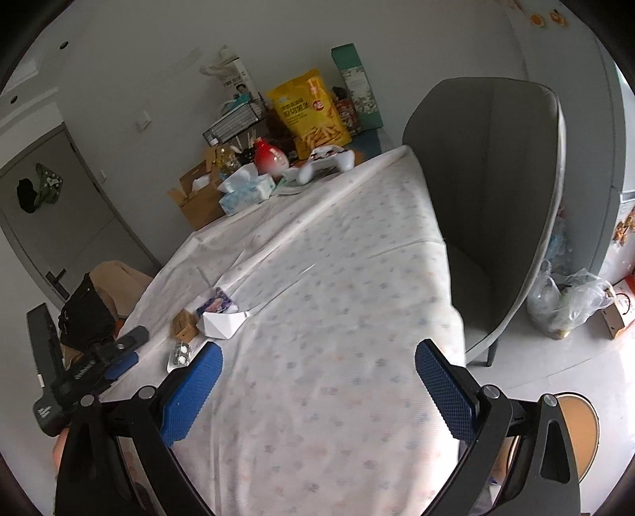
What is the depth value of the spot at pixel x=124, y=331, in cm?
~45.8 cm
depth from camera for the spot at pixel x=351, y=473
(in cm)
~13.2 cm
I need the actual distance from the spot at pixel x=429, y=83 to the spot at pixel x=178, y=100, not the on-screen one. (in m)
~1.116 m
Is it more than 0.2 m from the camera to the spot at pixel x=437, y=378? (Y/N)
N
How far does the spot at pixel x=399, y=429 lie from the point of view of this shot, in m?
~0.145 m
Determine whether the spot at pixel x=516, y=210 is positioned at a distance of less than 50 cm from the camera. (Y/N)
Y
